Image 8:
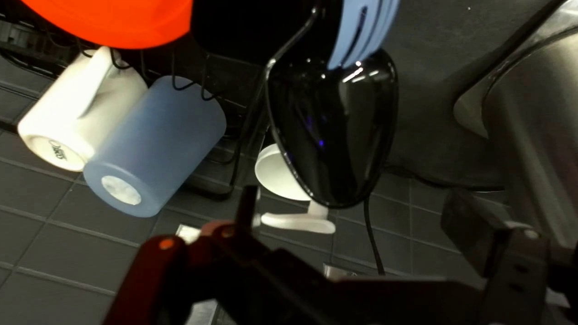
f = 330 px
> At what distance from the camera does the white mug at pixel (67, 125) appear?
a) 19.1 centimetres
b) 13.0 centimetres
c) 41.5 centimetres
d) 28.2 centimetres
d)
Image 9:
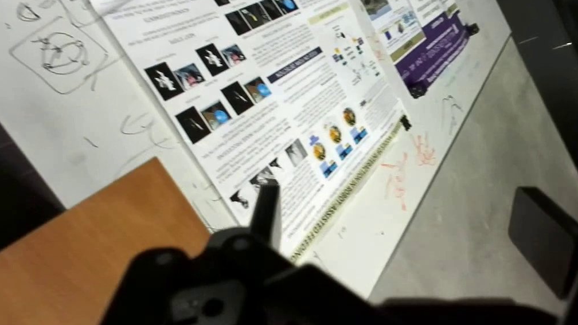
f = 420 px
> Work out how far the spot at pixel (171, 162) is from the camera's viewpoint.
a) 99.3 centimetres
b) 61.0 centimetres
a)
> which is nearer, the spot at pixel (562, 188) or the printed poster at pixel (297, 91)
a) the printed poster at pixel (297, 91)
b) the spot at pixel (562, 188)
a)
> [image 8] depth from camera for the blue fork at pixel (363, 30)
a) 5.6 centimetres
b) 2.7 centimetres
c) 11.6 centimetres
c)
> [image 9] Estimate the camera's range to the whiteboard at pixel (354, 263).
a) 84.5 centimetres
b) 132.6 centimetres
b)
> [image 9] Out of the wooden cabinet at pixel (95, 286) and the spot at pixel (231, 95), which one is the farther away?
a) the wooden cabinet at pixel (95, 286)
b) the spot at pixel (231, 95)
b)
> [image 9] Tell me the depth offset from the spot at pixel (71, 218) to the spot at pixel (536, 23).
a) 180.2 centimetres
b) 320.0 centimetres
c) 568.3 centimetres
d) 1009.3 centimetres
b)
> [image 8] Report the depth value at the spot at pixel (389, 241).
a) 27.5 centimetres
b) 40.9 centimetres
b)
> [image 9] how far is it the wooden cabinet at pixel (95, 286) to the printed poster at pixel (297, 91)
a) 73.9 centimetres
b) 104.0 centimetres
b)
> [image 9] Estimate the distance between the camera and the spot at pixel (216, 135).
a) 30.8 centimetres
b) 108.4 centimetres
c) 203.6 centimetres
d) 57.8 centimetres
b)
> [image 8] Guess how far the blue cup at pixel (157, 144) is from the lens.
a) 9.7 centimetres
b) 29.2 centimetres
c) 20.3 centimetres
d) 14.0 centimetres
b)
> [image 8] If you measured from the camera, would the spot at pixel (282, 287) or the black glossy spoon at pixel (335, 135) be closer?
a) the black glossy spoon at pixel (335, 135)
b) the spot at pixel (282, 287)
b)
